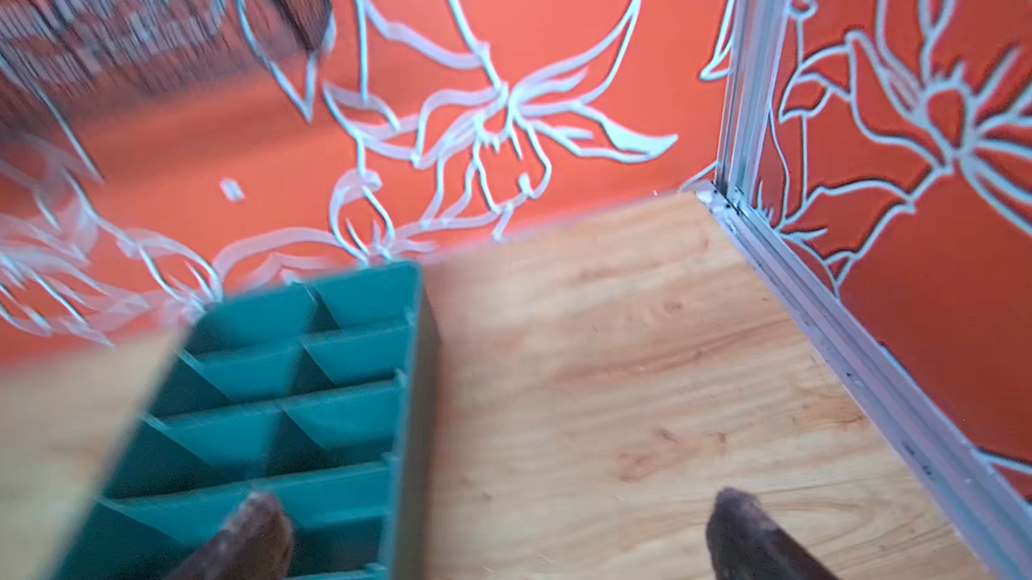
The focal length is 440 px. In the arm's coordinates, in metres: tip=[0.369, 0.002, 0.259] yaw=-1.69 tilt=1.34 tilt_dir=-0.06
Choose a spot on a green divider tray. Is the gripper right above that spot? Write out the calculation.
Green divider tray: pixel (292, 398)
Going straight down, the gripper lands: below the picture
Offset right in the picture ≈ -0.242 m
Offset up in the picture ≈ 0.192 m
Picture right, in the arm's axes = (cos(yaw), sin(yaw)) = (cos(-1.69), sin(-1.69)) = (-0.119, -0.993)
Picture up, in the arm's axes = (-sin(yaw), cos(yaw)) = (0.993, -0.119)
Move = offset right * picture right + offset up * picture up = -0.242 * (-0.119, -0.993) + 0.192 * (0.993, -0.119) = (0.219, 0.217) m
Goal = tip + move = (0.369, 0.002) + (0.219, 0.217) = (0.588, 0.219) m
Length of the move = sqrt(0.219^2 + 0.217^2) = 0.308 m
Lined up (within 0.02 m)? 0.308 >= 0.02, so no
